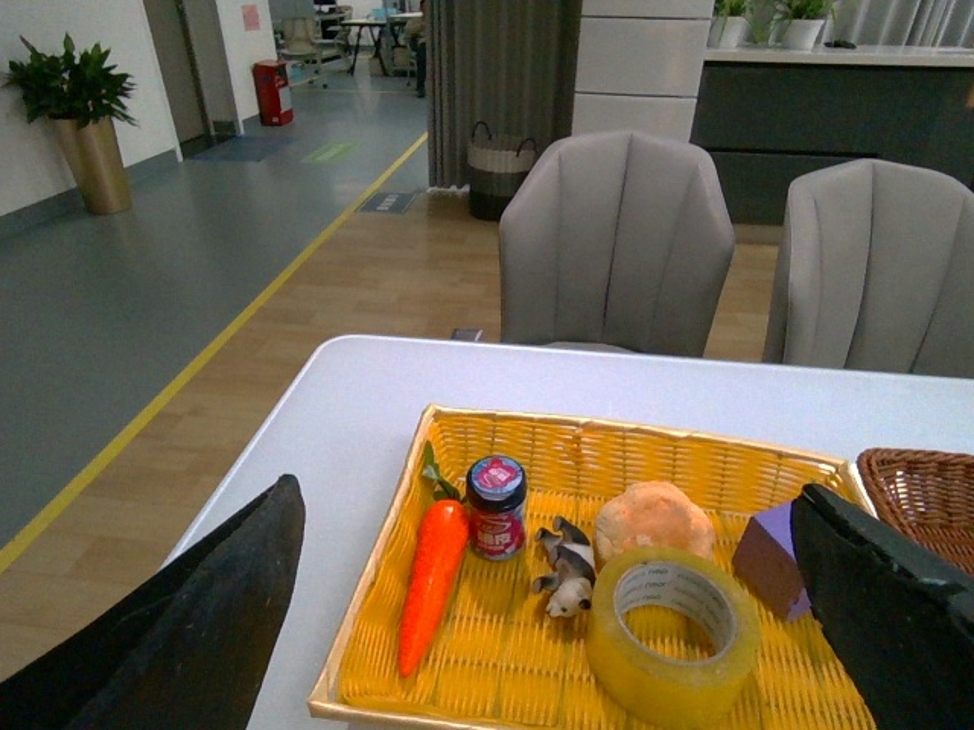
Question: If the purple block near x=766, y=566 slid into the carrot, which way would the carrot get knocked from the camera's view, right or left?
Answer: left

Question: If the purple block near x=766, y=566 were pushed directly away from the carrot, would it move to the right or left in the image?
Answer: right

